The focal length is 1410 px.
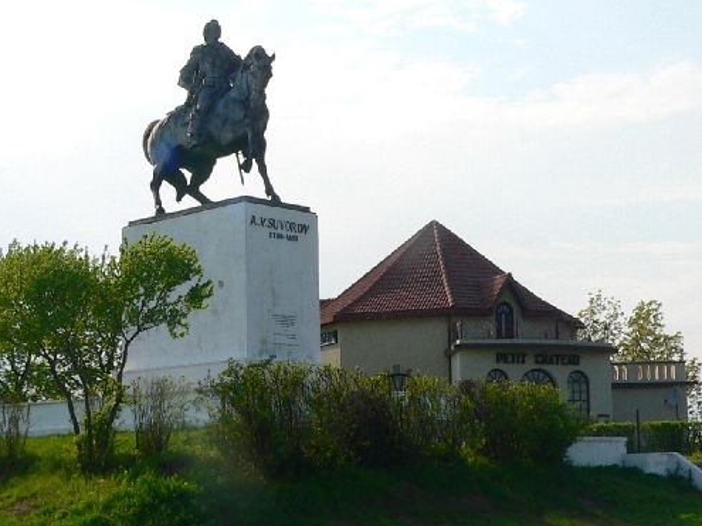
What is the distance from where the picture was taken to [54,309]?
22.3 metres

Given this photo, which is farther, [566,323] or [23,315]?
[566,323]

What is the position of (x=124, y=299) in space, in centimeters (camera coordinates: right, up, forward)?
(-367, -60, 2284)

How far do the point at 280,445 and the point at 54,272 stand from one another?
448 centimetres

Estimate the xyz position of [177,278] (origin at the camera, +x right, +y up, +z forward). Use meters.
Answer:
(-2.90, -0.27, 23.70)

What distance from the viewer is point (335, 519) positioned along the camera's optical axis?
21.4m

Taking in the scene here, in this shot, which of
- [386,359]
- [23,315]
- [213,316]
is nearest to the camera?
[23,315]

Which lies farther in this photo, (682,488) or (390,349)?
(390,349)

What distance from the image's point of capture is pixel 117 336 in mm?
23394

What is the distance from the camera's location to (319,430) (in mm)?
22931

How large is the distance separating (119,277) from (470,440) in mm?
7190

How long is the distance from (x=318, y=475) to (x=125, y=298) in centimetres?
423

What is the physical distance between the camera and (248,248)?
2691 centimetres

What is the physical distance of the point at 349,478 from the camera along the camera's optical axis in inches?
898

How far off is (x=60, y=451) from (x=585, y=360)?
2550cm

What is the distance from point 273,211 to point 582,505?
8.24m

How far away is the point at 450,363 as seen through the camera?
1713 inches

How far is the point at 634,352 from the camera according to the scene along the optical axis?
6173cm

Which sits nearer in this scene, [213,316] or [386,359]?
[213,316]

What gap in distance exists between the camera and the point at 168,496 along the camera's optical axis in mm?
20420

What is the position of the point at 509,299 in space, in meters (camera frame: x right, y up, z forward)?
(5.09, -1.19, 45.15)

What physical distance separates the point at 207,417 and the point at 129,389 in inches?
65.0

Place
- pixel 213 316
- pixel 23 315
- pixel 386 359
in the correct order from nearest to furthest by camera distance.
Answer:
pixel 23 315, pixel 213 316, pixel 386 359
